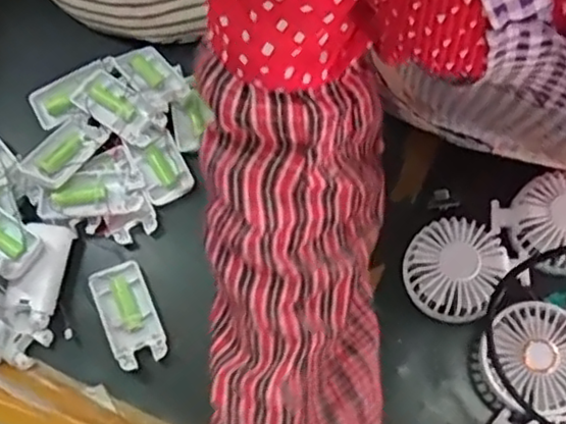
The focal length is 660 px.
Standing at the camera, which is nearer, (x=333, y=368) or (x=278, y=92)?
(x=278, y=92)

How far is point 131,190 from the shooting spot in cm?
62.9

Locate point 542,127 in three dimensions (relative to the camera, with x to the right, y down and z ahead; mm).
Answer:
(145, -47, 363)

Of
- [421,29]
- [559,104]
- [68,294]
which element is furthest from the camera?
[68,294]

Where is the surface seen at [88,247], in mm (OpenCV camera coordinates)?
(-185, 33, 639)

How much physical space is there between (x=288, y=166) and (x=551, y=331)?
1.038 feet

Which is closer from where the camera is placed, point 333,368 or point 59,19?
point 333,368

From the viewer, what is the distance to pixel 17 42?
76.6cm

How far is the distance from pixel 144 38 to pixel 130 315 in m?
0.287

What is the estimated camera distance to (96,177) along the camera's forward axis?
0.632 metres

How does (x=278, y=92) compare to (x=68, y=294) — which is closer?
(x=278, y=92)

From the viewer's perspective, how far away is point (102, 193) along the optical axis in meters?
0.623

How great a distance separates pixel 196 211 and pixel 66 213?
118mm

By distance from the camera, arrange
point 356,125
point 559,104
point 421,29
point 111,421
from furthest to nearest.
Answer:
point 111,421
point 356,125
point 559,104
point 421,29

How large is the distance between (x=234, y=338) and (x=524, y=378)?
0.838 feet

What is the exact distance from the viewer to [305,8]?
0.878 feet

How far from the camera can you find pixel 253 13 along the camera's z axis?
280 millimetres

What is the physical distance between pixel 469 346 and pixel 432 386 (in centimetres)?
5.0

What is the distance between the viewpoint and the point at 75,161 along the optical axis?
634 mm

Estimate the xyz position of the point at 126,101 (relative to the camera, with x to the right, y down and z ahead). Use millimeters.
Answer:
(-152, -108, 653)

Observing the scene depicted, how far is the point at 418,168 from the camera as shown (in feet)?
2.097

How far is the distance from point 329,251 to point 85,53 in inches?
21.12

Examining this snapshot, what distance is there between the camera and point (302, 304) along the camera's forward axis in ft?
1.264
